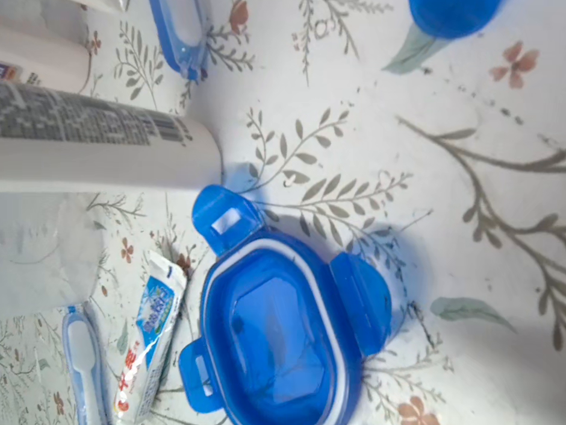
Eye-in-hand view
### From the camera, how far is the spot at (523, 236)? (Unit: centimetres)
~10.1 cm

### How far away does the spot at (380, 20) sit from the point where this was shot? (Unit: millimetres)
~133 mm

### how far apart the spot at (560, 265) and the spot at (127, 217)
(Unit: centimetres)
~22.7 cm

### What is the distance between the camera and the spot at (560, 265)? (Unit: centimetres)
~9.4 cm

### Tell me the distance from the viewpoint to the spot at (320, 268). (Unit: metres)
~0.143 m

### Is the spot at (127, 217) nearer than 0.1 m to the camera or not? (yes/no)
no

